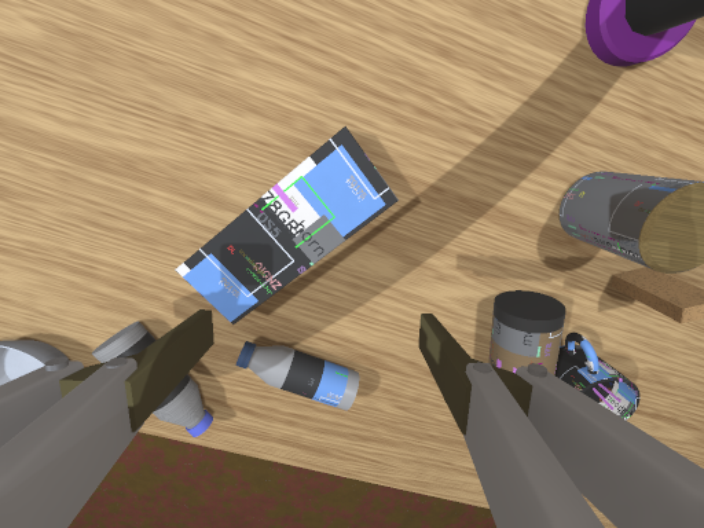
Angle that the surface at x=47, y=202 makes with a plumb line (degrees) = 90
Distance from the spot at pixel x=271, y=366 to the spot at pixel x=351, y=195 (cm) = 21
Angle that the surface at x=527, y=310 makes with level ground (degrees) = 90
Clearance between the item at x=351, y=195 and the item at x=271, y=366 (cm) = 3
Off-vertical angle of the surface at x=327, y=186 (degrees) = 90
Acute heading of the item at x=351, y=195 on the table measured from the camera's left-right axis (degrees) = 38
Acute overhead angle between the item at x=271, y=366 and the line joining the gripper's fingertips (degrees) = 22
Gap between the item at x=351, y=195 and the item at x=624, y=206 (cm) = 18
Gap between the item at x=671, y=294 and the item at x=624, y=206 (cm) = 6
